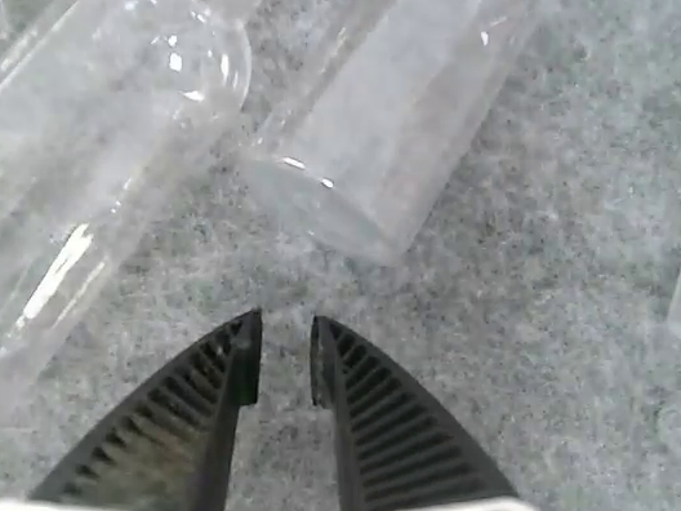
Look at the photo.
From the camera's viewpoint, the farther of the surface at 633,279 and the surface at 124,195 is the surface at 633,279.
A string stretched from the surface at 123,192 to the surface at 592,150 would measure 12.6 cm.
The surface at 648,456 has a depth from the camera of 15.9 cm.
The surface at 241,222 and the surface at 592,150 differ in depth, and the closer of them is the surface at 241,222.
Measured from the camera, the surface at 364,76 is 15.3 cm away.
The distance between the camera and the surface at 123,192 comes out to 13.7 cm.
